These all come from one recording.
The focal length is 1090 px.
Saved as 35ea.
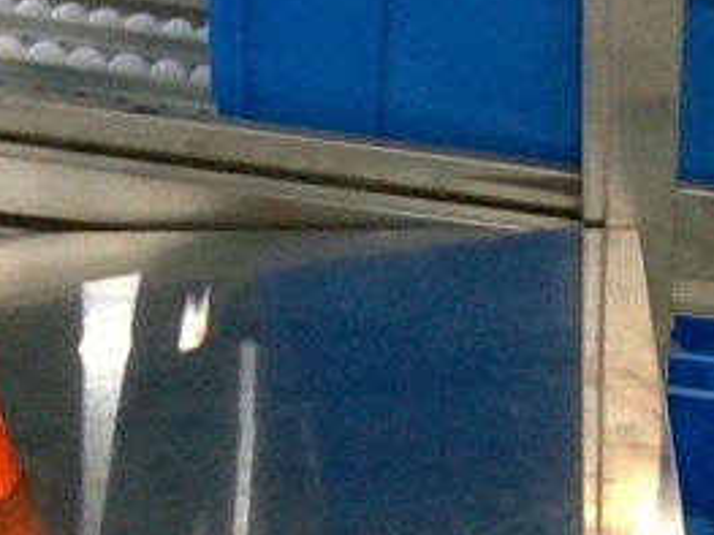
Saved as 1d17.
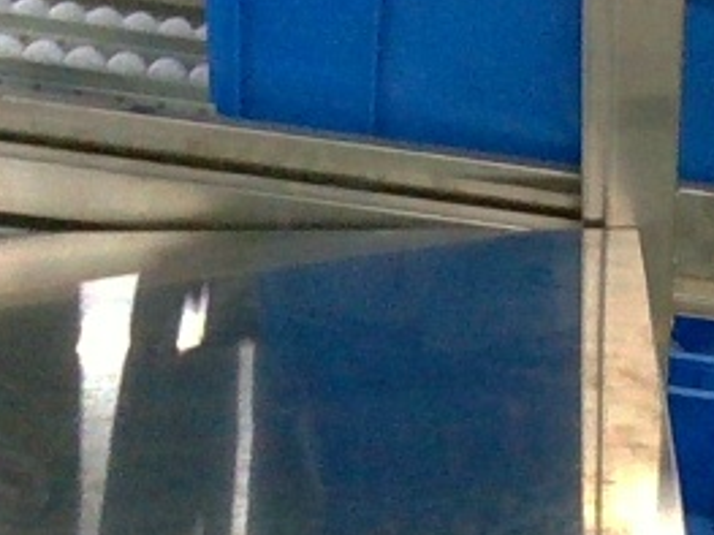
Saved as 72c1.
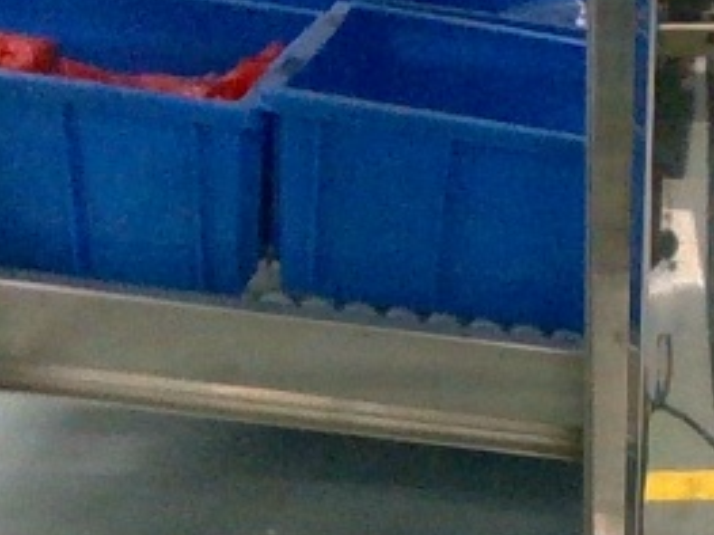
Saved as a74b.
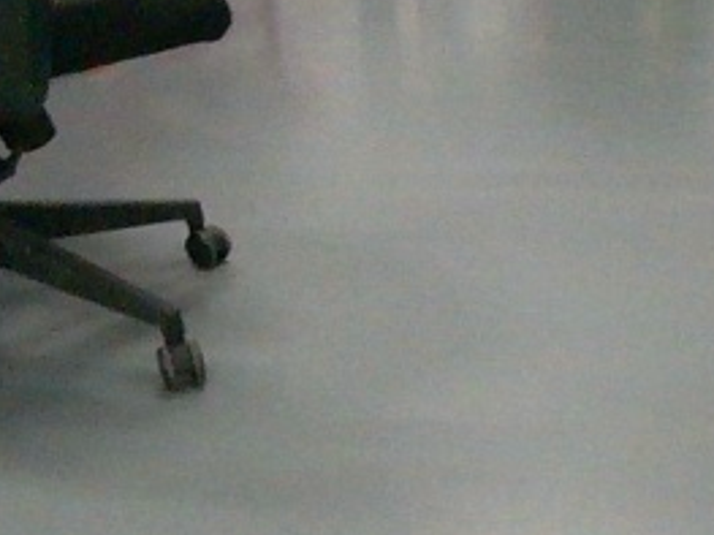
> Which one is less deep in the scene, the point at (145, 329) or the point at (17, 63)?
point at (17, 63)
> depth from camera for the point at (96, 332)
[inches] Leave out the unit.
59.8
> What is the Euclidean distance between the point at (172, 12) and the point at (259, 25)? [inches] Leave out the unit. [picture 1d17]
16.9
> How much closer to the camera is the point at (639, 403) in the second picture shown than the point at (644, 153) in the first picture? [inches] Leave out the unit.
7.3
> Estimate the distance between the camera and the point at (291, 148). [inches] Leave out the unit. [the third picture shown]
34.8
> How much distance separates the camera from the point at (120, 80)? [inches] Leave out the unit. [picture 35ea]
40.7
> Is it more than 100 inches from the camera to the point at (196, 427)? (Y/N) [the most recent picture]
N
